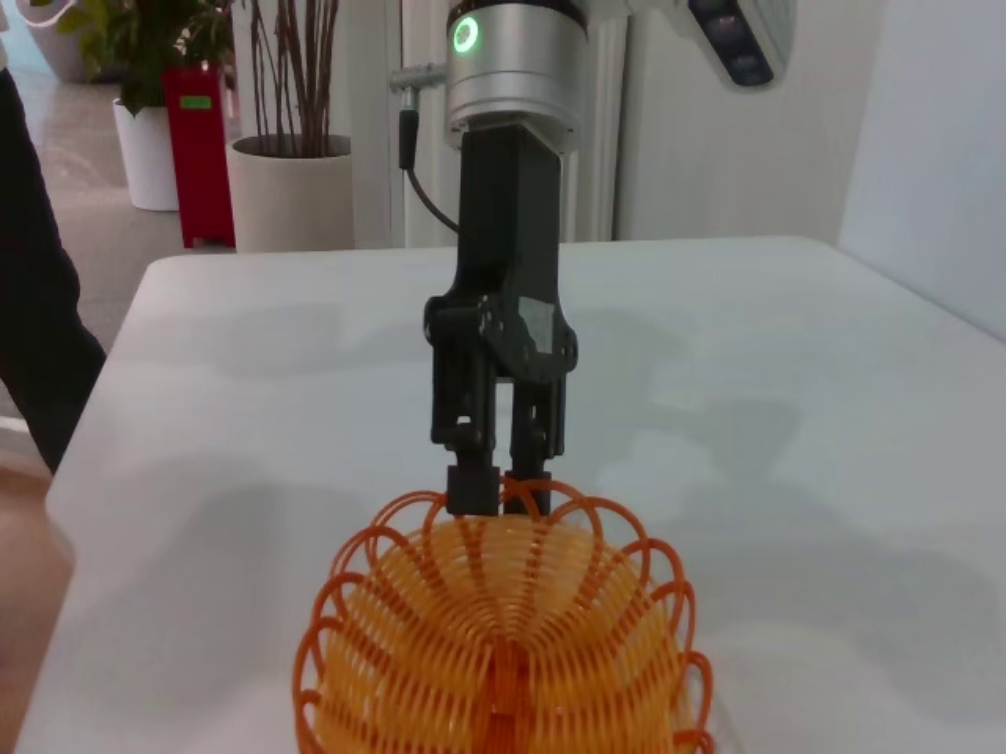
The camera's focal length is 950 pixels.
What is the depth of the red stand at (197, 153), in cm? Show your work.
Real size ≈ 53.8 cm
Edge pixels: (191, 68), (204, 237)
Size in the image = √((204 - 191)² + (237 - 68)²) = 169 px
Depth = focal length · real size / size in the image = 950 · 53.8 / 169 = 302.4 cm
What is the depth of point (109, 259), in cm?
298.4
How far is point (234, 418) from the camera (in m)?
0.529
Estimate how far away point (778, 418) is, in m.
0.547
